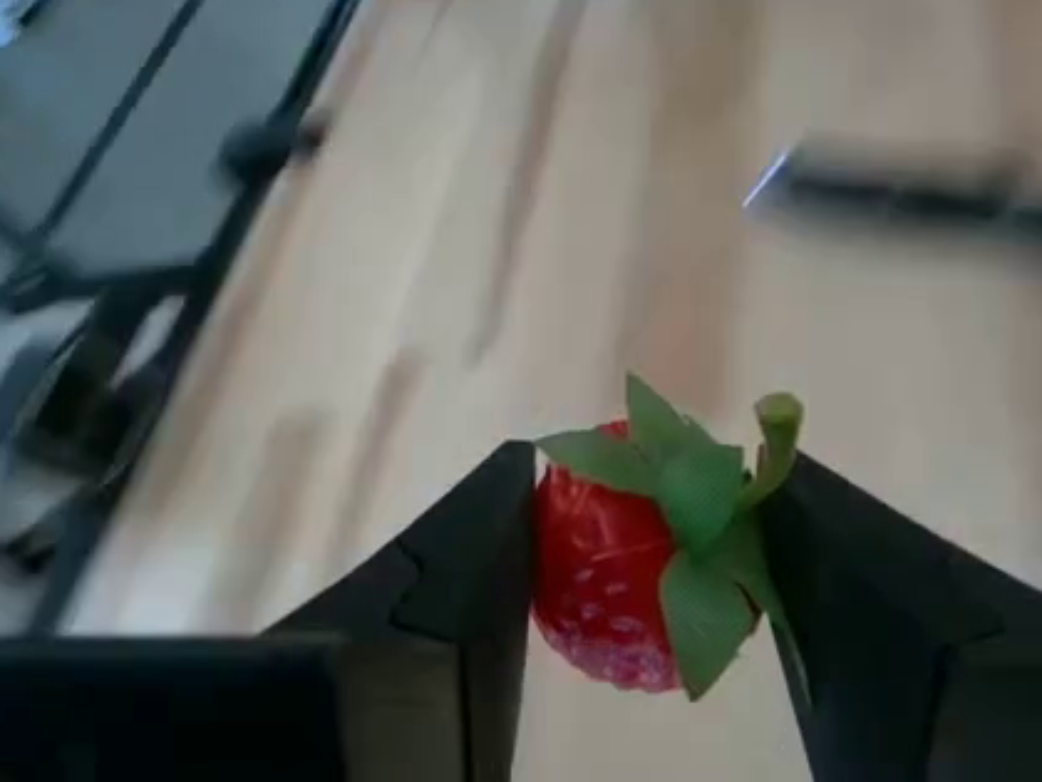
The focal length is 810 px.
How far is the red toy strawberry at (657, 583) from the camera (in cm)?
9.4
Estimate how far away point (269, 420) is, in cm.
32.0
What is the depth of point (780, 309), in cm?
28.2
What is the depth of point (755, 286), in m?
0.290
